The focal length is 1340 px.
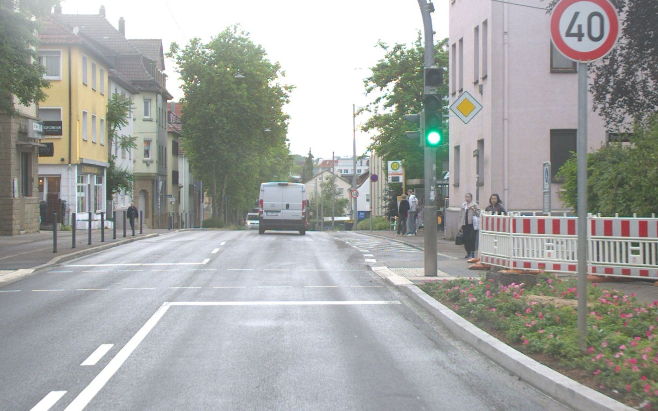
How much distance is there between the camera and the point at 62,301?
17.8 m

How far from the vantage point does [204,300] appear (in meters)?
17.6

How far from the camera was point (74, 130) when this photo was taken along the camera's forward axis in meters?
54.8

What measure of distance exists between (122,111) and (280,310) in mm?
61965

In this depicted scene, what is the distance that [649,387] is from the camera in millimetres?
8909

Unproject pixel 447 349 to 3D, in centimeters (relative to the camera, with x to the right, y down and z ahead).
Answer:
(108, 130, 1220)

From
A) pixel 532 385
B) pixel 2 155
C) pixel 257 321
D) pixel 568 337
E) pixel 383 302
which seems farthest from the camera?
pixel 2 155

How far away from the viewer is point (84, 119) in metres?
65.3

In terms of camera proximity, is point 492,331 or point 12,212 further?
point 12,212

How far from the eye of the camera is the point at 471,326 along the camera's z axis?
44.1 feet

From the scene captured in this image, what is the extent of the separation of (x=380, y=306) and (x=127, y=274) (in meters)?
7.94

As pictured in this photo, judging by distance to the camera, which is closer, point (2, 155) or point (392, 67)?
point (2, 155)

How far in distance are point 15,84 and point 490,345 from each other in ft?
109

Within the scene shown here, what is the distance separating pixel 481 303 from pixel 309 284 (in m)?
5.48

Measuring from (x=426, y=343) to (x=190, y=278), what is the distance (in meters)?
9.92

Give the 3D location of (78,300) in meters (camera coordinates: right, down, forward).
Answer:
(-3.36, 1.27, 17.93)

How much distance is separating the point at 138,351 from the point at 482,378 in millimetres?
3327

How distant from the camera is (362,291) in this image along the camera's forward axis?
19392 mm

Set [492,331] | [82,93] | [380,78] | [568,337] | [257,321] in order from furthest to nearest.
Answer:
[380,78] > [82,93] > [257,321] > [492,331] > [568,337]

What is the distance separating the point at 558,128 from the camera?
38931mm

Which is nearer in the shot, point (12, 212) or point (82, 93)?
point (12, 212)

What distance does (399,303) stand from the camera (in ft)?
56.1

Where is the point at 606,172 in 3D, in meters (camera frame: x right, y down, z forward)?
(4.97, -0.59, 24.09)
